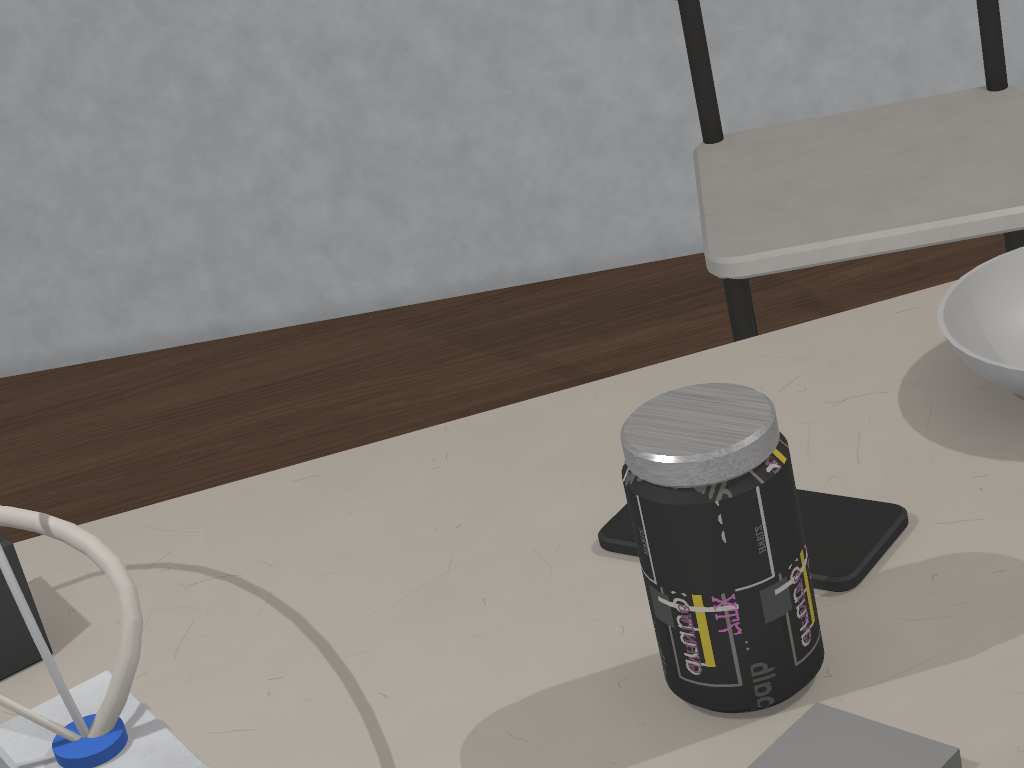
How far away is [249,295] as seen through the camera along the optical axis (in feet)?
12.364

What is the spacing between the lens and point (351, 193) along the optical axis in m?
3.674

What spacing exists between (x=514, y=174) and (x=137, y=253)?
677 millimetres

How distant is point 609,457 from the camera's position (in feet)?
3.751

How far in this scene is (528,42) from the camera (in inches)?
139.41

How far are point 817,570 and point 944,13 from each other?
265.9 centimetres

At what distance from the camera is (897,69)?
3.540 m

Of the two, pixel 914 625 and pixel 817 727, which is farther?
pixel 914 625

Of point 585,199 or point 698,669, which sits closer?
point 698,669

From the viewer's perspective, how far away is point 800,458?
1.100 meters

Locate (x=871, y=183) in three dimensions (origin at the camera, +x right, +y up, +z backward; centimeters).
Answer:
(44.3, 24.7, -264.1)

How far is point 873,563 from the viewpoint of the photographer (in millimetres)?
994

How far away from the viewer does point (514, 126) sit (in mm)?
3609

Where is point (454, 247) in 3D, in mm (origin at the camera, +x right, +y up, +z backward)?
(-100, 237, -3713)

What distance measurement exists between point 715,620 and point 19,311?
307.0 cm

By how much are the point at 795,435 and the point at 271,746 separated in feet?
1.080

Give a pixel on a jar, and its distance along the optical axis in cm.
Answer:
(721,547), 87.4 cm

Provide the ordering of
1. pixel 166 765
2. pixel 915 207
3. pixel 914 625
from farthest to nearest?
pixel 915 207 > pixel 914 625 > pixel 166 765
